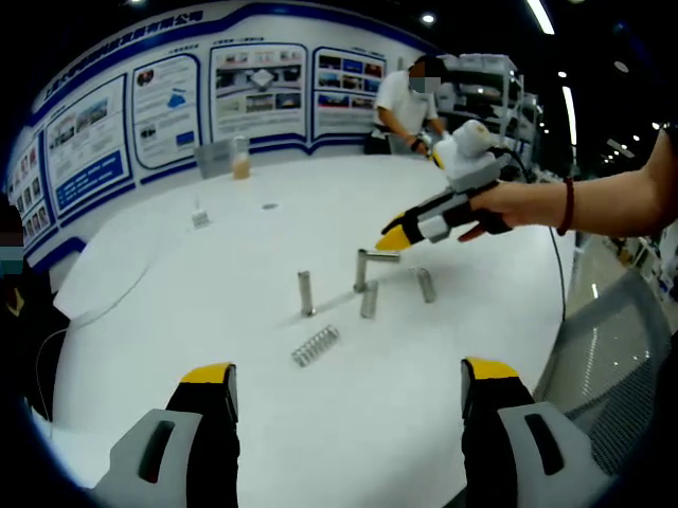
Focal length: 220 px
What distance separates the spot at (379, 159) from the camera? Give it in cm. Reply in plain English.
The range from the camera to the spot at (379, 159) is 115.4 cm.
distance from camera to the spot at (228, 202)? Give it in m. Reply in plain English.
From where the picture was taken, the spot at (228, 202) is about 0.562 m away.
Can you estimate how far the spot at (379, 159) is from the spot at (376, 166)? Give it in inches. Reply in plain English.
The straight-line distance between the spot at (376, 166) and the spot at (379, 159) is 8.9 in.
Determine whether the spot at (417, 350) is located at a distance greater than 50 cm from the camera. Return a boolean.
False
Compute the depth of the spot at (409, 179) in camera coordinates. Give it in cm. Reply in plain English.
The depth of the spot at (409, 179) is 79.4 cm.
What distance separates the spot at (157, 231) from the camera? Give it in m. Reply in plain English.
Looking through the camera, the spot at (157, 231) is about 0.431 m away.
